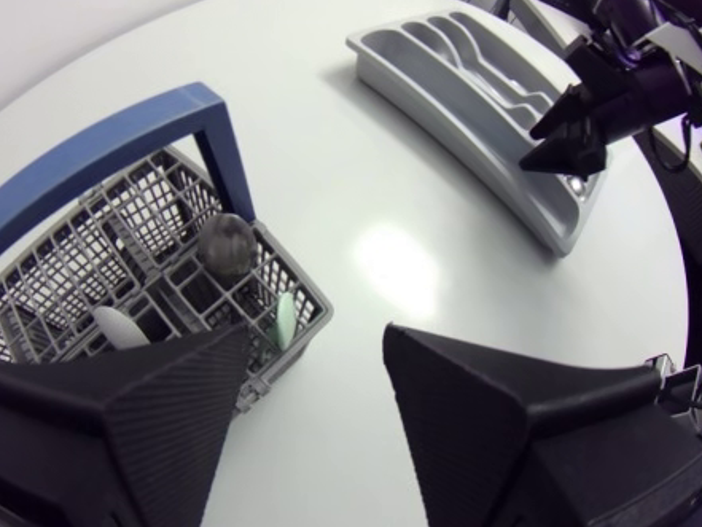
Prompt: How much distance separates the camera from the pale green utensil @ (x=284, y=314)? Use a full sentence.
Response: The image puts the pale green utensil @ (x=284, y=314) at a depth of 14.1 cm.

Prompt: Which is closer to the camera if you compare the metal spoon @ (x=226, y=242) and the blue handle @ (x=61, y=190)? Use a full sentence.
Response: Depth-wise, of the metal spoon @ (x=226, y=242) and the blue handle @ (x=61, y=190), the nearer is the blue handle.

Prompt: Could you estimate how far pixel (x=432, y=398) is from the camera? Use a full sentence.
Response: From the viewpoint of this photo, pixel (x=432, y=398) is 7.5 cm away.

Prompt: Depth of the white spoon @ (x=117, y=327) from the viewer? Use a full sentence.
Response: From the viewpoint of this photo, the white spoon @ (x=117, y=327) is 12.3 cm away.

Prompt: Estimate the camera's range to pixel (x=471, y=190). Use a full sentence.
Response: The camera sees pixel (x=471, y=190) at a depth of 38.5 cm.

